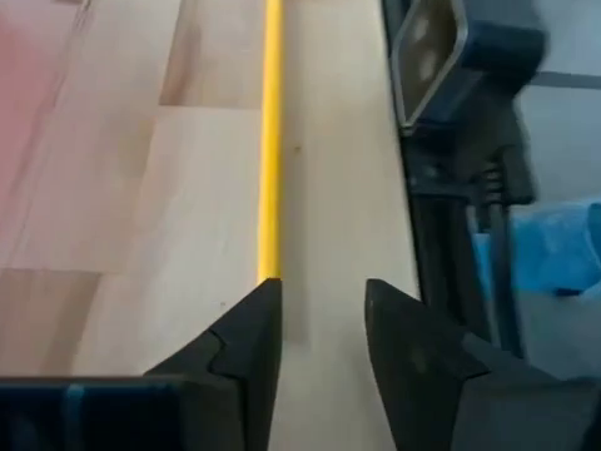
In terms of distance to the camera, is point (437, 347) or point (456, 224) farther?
point (456, 224)

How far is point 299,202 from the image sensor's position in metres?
0.151

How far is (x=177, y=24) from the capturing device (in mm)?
192

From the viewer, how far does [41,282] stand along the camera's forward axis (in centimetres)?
12.9

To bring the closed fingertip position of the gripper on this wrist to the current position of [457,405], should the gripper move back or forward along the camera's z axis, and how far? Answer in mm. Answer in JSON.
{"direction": "back", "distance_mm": 51}

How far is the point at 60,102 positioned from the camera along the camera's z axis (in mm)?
163

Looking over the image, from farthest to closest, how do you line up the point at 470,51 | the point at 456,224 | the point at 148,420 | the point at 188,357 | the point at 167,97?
the point at 167,97 > the point at 456,224 > the point at 470,51 > the point at 188,357 > the point at 148,420

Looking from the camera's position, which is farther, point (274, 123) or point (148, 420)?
point (274, 123)

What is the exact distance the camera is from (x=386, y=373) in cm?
8.7

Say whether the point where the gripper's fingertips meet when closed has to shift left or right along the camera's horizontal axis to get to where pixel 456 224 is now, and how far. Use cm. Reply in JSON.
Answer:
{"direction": "right", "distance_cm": 4.7}

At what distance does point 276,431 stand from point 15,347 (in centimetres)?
8.2

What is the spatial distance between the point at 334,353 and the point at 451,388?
69mm

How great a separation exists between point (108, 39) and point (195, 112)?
60 mm

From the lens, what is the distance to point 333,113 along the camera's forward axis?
174mm

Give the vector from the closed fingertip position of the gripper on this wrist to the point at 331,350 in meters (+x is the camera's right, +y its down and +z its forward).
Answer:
(0.001, 0.019, 0.017)

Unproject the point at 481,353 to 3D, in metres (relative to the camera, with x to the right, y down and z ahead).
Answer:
(0.029, 0.021, 0.066)

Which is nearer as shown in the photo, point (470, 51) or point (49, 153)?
point (470, 51)

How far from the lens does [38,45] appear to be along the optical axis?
6.92 inches

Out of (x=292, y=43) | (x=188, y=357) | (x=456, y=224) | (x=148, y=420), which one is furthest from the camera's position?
(x=292, y=43)

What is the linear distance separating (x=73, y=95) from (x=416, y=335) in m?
0.165

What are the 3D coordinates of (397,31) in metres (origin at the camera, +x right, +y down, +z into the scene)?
(0.047, -0.095, 0.199)

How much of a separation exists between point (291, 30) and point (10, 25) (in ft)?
0.418

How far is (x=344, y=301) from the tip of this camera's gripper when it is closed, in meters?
0.027

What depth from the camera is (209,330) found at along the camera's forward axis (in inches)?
2.87

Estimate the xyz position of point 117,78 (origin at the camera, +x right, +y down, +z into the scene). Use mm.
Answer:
(-79, -63, 172)

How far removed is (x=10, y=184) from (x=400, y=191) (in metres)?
0.144

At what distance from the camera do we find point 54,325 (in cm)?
12.3
